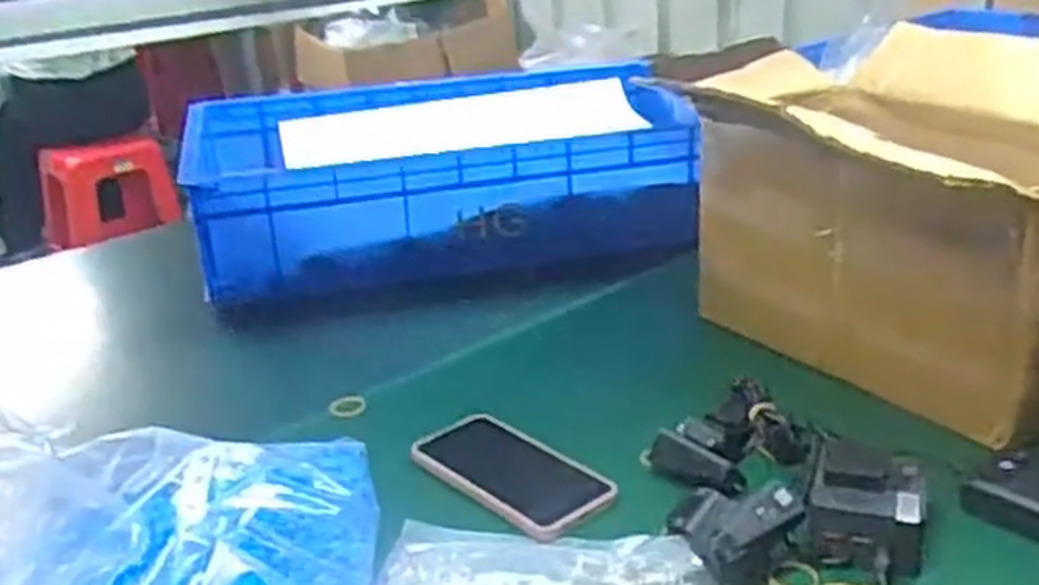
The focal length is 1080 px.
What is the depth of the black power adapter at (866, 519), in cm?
72.8
